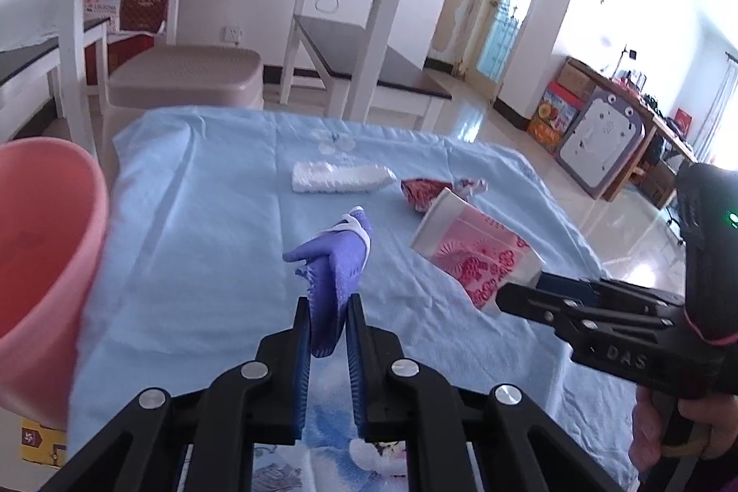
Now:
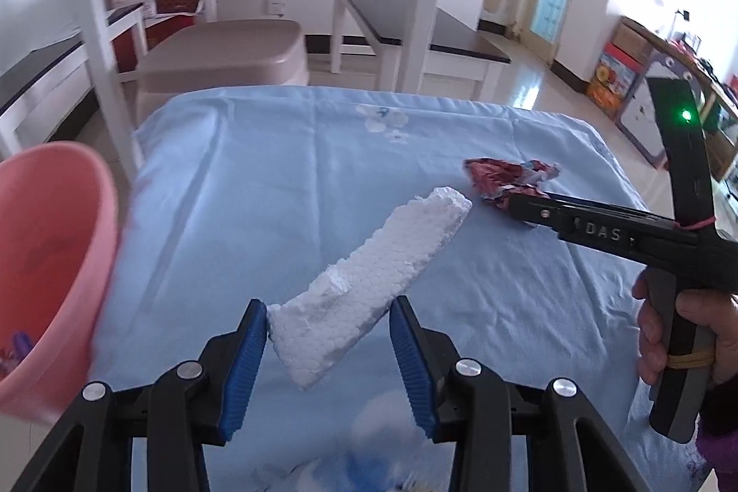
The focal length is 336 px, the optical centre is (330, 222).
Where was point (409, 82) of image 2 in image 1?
[355, 114]
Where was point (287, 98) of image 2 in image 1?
[252, 120]
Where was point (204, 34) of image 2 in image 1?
[174, 54]
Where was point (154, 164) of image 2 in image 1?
[136, 166]
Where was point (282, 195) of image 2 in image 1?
[248, 201]
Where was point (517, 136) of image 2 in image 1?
[451, 162]
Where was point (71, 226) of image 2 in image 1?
[45, 222]
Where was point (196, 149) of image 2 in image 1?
[172, 158]
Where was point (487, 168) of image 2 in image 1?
[420, 185]
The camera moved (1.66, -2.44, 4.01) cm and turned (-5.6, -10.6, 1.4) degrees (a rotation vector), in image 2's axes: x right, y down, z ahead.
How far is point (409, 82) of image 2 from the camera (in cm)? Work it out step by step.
Match in image 1: (355, 114)
Lens distortion: too large to triangulate
Depth by eye ≈ 59.9 cm
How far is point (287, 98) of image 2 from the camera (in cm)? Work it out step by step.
Match in image 1: (252, 120)
Lens distortion: too large to triangulate
Depth by eye ≈ 29.8 cm
